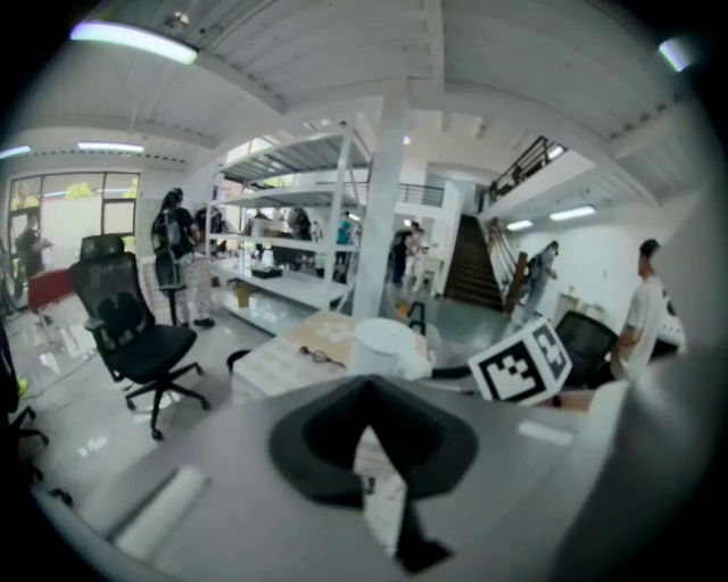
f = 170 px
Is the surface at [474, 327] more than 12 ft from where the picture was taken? no
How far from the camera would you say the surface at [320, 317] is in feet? Depth: 3.0 ft.
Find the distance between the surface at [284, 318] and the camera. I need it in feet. That's 5.9 ft.
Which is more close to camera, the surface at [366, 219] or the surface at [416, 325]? The surface at [416, 325] is closer to the camera.
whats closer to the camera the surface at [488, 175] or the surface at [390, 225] The surface at [390, 225], by the look of it.
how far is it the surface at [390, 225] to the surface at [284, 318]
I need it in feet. Around 4.8 ft.
